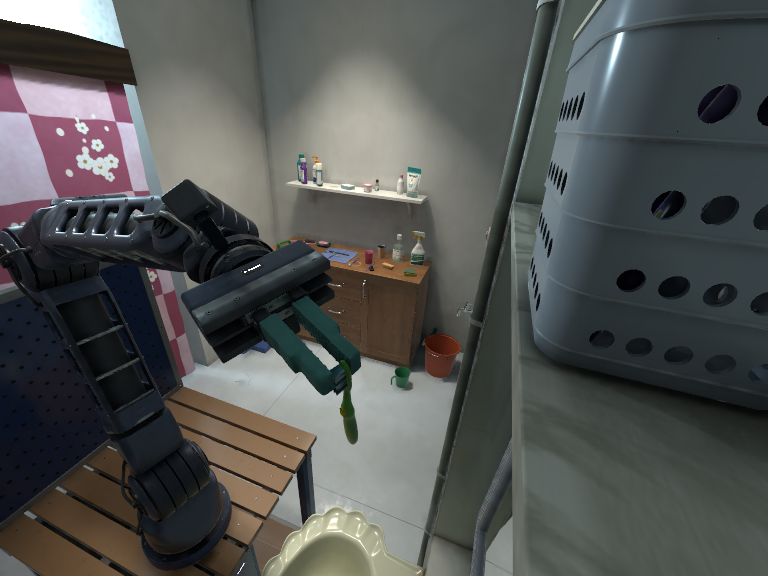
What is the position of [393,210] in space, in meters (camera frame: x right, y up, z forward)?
(0.075, 0.611, 2.521)

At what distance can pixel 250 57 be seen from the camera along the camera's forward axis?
2.31 metres

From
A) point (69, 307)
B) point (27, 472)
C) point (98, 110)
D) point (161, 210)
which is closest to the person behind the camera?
point (161, 210)

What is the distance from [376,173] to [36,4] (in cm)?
199.1

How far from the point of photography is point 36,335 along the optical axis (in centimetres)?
80.1

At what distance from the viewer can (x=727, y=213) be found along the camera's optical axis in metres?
0.17

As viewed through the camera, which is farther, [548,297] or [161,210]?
[161,210]

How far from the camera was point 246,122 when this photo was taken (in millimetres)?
2403

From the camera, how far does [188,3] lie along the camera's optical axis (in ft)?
5.99

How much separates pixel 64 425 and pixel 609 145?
4.364 ft

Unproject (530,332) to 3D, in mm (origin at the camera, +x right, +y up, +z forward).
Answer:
(74, -23, 162)

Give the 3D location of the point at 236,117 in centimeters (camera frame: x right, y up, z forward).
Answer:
(-106.4, 123.0, 230.6)

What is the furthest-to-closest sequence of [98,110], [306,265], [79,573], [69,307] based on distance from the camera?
[98,110] > [79,573] > [69,307] > [306,265]

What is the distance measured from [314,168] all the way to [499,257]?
7.420 ft

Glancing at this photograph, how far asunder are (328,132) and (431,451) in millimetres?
2358

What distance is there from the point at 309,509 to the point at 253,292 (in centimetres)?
132.5

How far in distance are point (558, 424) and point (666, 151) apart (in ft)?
0.30

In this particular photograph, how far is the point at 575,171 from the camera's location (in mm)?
115

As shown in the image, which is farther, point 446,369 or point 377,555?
point 446,369

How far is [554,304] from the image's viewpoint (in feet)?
0.44

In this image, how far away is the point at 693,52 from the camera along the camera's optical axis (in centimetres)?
8.2

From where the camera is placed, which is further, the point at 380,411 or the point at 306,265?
the point at 380,411

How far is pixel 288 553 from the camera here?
0.83 meters
